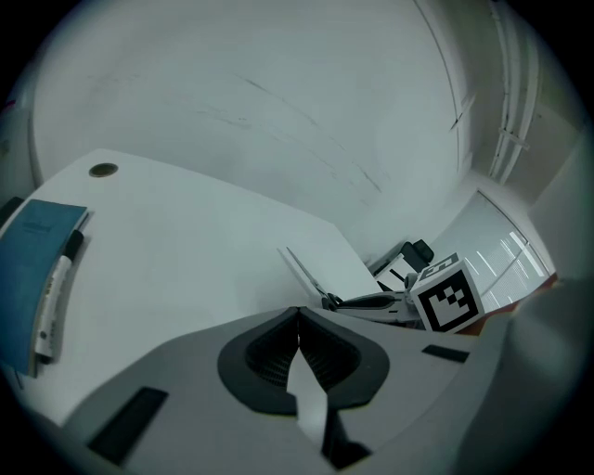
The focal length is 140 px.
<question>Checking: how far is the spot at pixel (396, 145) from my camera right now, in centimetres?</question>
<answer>66.1</answer>
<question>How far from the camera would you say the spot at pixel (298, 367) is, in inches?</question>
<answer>5.4</answer>
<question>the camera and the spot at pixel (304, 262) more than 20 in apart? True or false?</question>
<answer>False</answer>
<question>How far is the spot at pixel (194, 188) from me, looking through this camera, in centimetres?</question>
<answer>26.8</answer>
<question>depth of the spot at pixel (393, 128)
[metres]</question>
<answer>0.577</answer>
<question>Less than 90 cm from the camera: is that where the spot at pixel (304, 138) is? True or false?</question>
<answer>True</answer>
